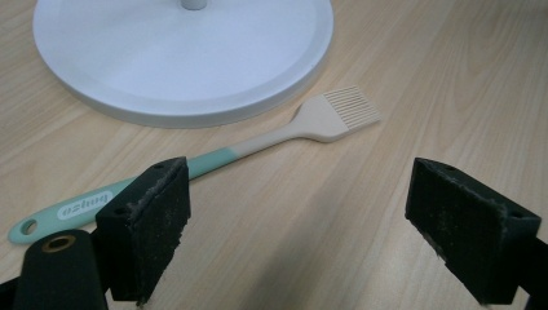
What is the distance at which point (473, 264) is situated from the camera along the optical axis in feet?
0.23

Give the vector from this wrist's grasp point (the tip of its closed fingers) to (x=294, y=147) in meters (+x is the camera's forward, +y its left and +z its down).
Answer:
(0.053, -0.002, -0.010)

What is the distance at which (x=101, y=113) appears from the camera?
165 millimetres

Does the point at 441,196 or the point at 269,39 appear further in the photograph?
the point at 269,39

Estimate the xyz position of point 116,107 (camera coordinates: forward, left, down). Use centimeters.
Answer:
(15.6, 8.8, -2.6)

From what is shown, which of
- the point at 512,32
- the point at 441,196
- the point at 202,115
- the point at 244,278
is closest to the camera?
the point at 441,196

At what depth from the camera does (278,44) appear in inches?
7.65

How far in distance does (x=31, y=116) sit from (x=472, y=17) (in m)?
0.35

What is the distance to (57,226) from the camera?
12.6 centimetres

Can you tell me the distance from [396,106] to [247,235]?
130mm

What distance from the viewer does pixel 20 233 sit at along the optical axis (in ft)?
0.41

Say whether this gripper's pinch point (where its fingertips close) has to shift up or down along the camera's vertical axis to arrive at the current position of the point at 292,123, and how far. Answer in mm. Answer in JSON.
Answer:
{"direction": "up", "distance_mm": 25}

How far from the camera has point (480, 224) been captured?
67 millimetres

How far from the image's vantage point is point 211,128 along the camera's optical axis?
16.7cm

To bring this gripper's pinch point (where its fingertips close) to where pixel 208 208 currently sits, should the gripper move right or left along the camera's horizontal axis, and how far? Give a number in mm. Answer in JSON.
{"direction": "left", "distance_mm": 43}

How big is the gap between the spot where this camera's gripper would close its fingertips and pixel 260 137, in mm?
53

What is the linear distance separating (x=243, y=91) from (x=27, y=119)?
12.5cm

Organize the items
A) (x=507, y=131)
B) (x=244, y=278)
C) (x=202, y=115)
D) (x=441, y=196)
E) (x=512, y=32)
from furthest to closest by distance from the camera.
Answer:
1. (x=512, y=32)
2. (x=507, y=131)
3. (x=202, y=115)
4. (x=244, y=278)
5. (x=441, y=196)

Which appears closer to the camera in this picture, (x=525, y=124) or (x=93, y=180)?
(x=93, y=180)

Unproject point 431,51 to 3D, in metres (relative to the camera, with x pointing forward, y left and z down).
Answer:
(0.221, -0.126, -0.082)

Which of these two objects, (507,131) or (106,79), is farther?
(507,131)

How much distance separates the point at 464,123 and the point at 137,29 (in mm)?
231

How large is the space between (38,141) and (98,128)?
0.03 metres

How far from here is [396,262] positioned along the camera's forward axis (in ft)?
0.45

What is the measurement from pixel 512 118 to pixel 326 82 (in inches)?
5.19

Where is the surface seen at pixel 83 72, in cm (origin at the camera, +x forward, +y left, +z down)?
(16.7, 11.4, -4.9)

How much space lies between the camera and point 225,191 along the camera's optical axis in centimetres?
14.9
